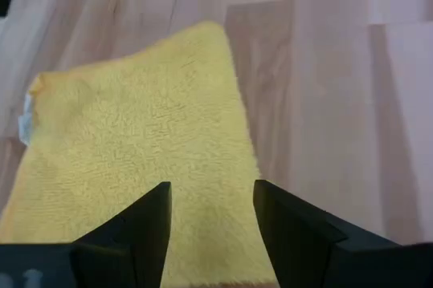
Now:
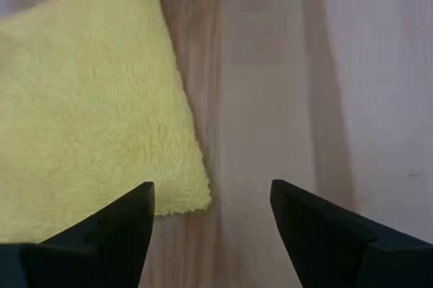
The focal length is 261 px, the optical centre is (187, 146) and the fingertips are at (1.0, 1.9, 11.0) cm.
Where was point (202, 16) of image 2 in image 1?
[274, 83]
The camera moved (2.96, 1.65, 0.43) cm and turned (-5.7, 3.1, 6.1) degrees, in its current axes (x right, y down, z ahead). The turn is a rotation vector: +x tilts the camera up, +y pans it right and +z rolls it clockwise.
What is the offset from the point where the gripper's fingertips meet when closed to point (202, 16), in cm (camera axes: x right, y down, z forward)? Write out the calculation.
Same point in image 1: (274, 83)
Lens distortion: small
Without the rotation = (274, 83) rotated by (5.7, -3.1, -6.1) degrees = (252, 48)
Disparity in x = 252 - 202 = 50 px
Pixels from centre = 252 - 187 = 65 px
Depth = (focal length * move right - pixels from centre * move ahead) / disparity = (261 * 2.96 - 65 * 0.43) / 50 = (772.56 - 27.95) / 50 = 744.61 / 50 = 14.9 cm
Right of the camera = (x - centre x) * depth / focal length = (202 - 187) * 14.9 / 261 = 0.9 cm
Down from the camera = (y - centre y) * depth / focal length = (16 - 146) * 14.9 / 261 = -7.4 cm
From the fingertips = (right, down, depth) - fingertips = (0.9, -7.4, 14.9) - (1.0, 1.9, 11.0) = (-0.1, -9.3, 3.9) cm
Between the fingers? no
